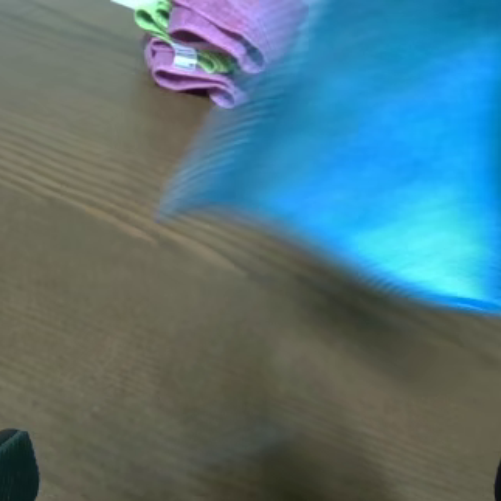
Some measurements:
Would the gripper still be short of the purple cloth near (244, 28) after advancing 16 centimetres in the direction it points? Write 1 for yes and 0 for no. 1
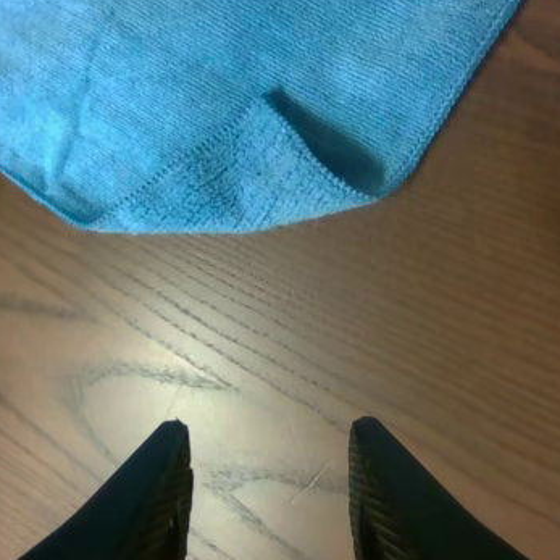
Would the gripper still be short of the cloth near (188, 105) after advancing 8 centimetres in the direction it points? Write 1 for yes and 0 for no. 1
